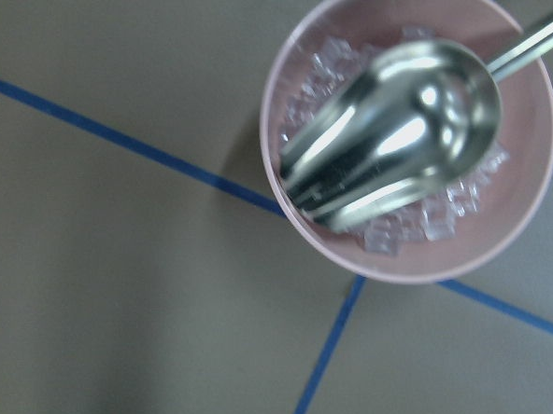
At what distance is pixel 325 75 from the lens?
319mm

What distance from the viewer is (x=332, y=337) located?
1.237ft

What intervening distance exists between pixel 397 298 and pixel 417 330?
1.38 inches

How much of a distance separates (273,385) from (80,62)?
31.0cm

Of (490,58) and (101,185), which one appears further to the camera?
(101,185)

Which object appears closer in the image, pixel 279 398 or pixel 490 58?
pixel 490 58

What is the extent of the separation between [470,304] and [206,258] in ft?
0.792

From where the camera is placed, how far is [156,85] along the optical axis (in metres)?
0.347

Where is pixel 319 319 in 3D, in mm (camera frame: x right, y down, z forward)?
(38, 98, 375)

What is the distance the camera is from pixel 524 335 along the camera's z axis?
404 millimetres

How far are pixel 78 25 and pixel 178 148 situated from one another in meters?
0.122

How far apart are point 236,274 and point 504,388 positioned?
27.4 cm

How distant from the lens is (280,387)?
372 millimetres

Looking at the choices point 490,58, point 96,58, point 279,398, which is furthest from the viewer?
point 279,398

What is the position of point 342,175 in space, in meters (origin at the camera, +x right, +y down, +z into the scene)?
(0.046, -0.022, 0.302)

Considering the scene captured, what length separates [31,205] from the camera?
337mm

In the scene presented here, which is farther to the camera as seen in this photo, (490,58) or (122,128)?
(122,128)

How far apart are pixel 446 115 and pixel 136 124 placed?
23.4 centimetres

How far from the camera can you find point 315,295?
373 mm

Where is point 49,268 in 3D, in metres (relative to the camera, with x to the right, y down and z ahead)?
(-0.180, 0.049, 0.341)

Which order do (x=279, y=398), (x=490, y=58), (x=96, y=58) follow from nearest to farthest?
1. (x=490, y=58)
2. (x=96, y=58)
3. (x=279, y=398)

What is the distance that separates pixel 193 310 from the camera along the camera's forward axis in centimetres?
35.9

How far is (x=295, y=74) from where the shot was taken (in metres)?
0.302
